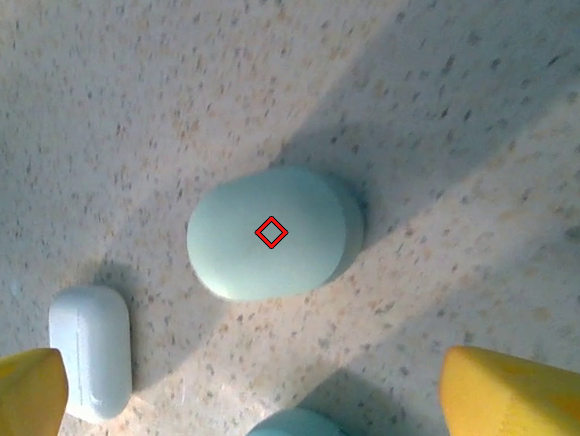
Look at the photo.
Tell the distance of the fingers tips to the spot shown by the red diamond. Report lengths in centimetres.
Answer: approx. 5.3 cm
